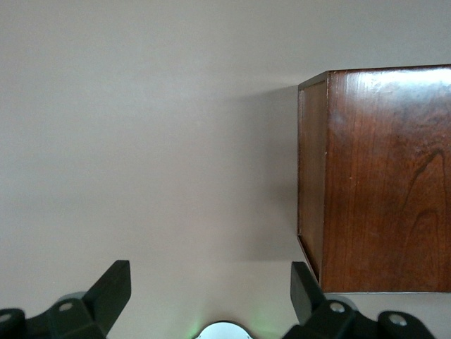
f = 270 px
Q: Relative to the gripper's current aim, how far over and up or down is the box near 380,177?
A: 23.3 centimetres to the right and 3.4 centimetres up.
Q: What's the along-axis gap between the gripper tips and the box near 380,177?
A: 23.6 centimetres.
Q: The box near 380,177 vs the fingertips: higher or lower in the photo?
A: Higher.
